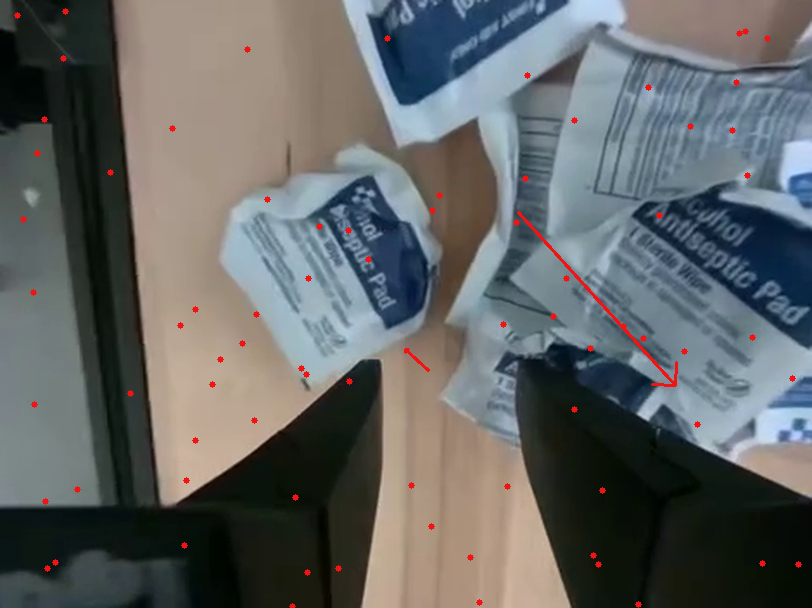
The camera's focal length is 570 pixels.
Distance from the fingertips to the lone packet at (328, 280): 4 centimetres.
